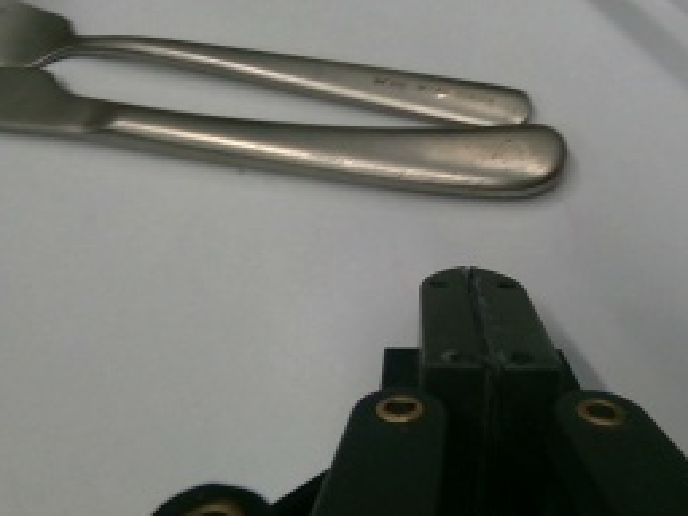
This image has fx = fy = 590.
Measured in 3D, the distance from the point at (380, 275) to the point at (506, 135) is 0.042 m.
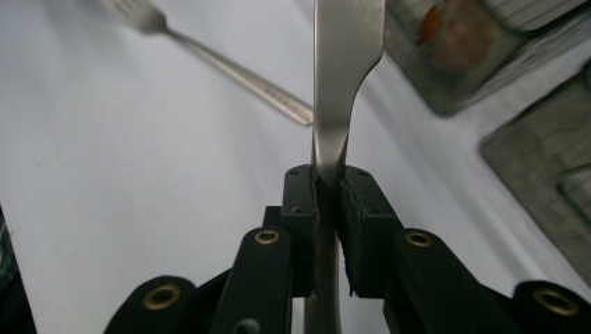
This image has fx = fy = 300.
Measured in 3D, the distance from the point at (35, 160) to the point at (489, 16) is 0.263 m.
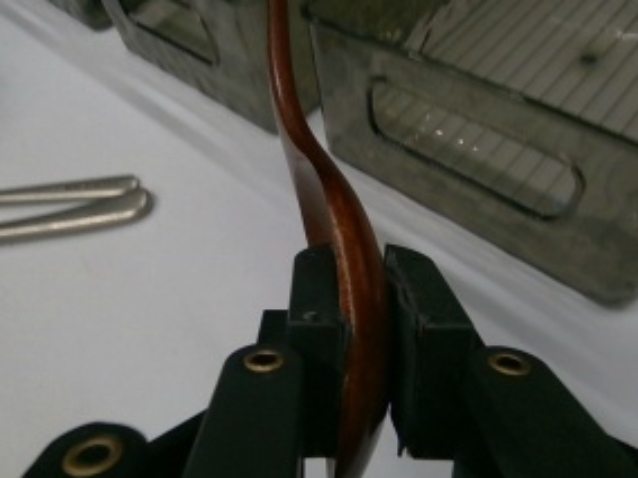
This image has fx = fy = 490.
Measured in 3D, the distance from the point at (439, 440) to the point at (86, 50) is 0.346 m.
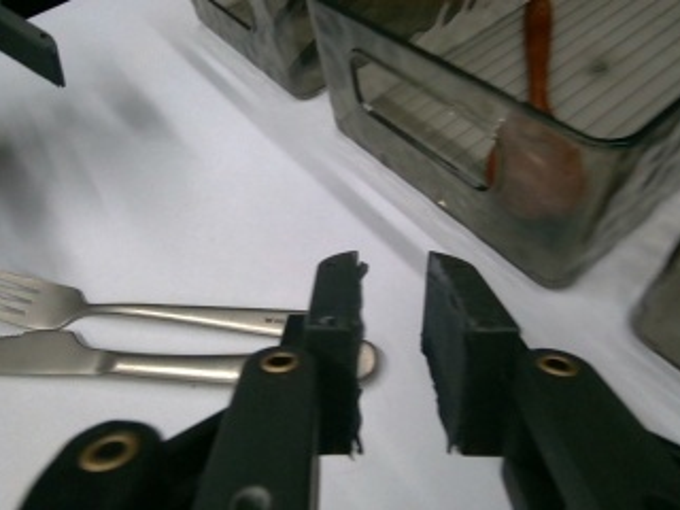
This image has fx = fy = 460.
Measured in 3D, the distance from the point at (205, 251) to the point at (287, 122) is 0.095 m.
